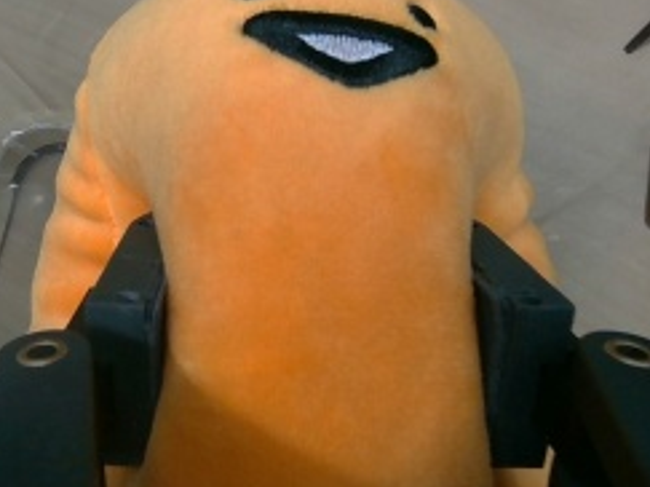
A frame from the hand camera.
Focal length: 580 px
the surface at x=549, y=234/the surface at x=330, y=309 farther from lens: surface at x=549, y=234
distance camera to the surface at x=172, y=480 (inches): 3.0
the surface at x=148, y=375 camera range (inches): 2.8
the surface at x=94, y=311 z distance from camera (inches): 2.8
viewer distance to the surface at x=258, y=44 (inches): 3.1
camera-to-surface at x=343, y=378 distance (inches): 2.9
